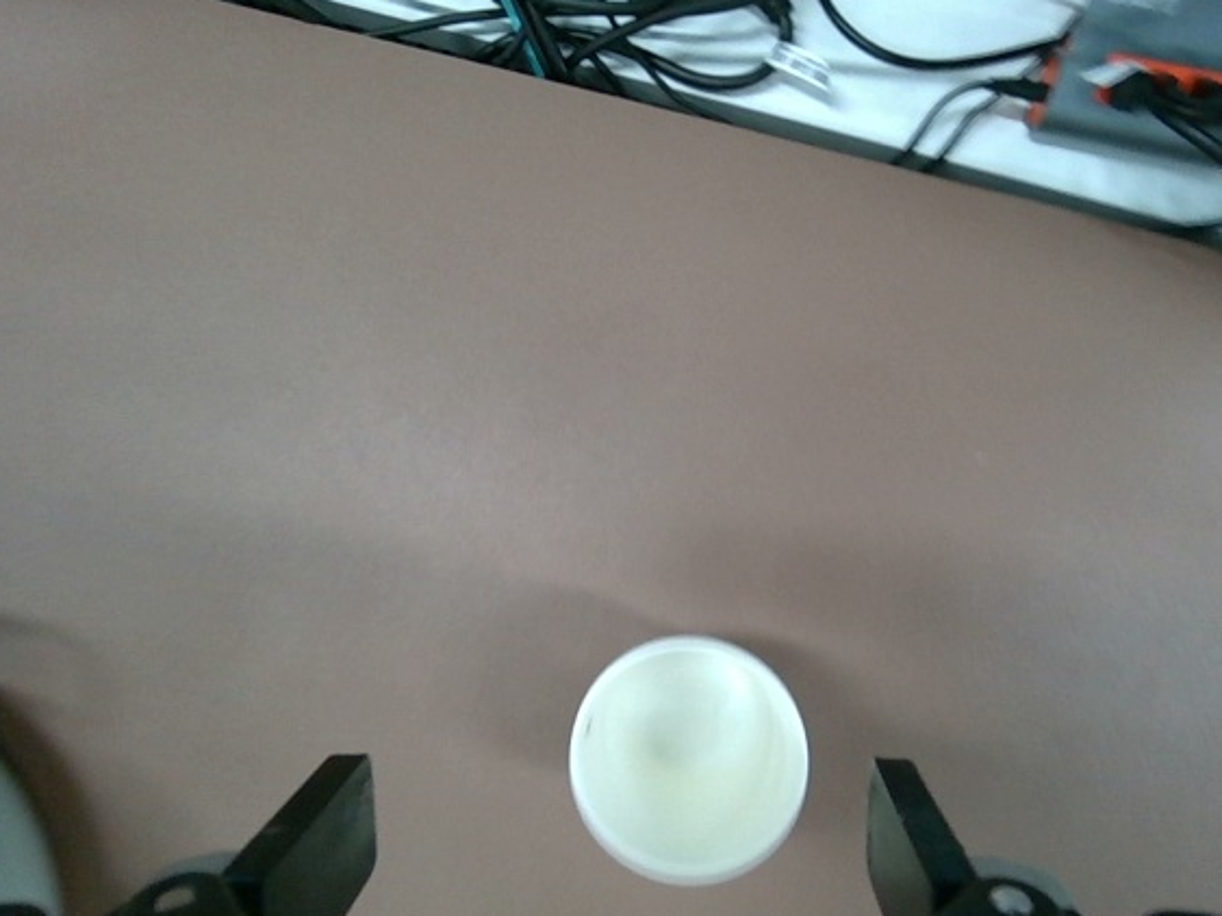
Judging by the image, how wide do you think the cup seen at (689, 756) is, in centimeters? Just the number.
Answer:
7.8
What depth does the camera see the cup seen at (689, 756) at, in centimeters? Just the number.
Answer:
28.5
